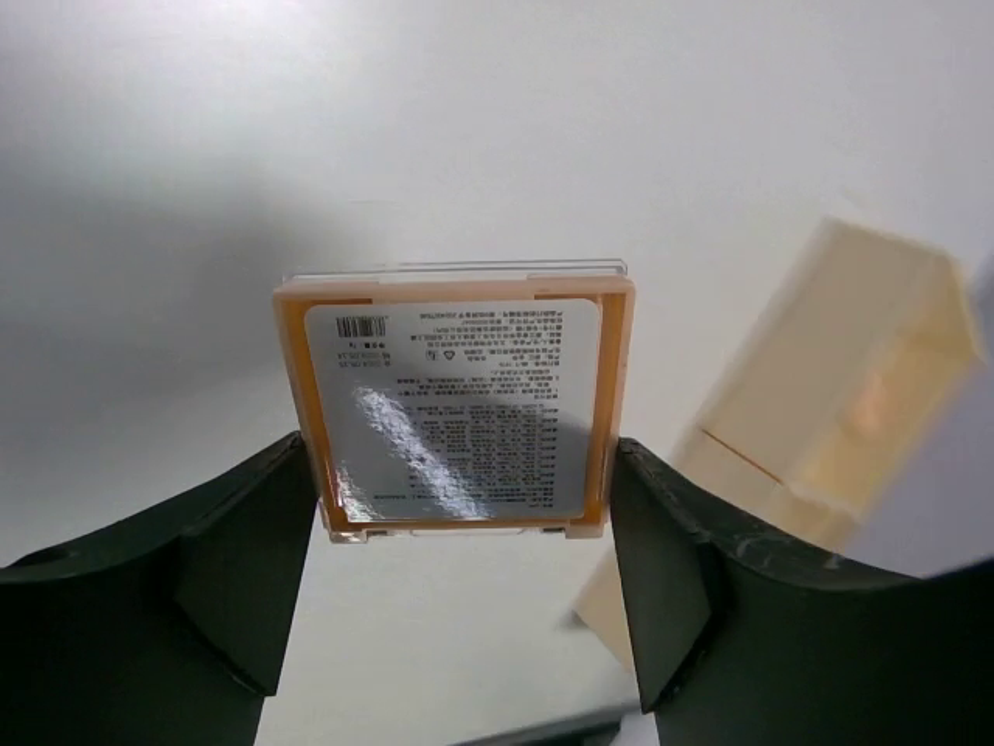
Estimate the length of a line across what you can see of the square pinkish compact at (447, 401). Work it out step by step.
Real size ≈ 7.1 cm
Edges: (296, 404), (620, 398)
Size in the image = √((620 − 296)² + (404 − 398)²) = 324 px
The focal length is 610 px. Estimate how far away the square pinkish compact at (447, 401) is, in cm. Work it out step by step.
Distance = focal length × real size ÷ size in the image = 610 × 7.1 ÷ 324 = 13.4 cm
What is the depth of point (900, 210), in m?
0.455
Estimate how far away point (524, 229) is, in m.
0.254
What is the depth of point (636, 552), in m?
0.120
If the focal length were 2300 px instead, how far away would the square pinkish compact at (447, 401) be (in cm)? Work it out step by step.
Distance = focal length × real size ÷ size in the image = 2300 × 7.1 ÷ 324 = 50.4 cm
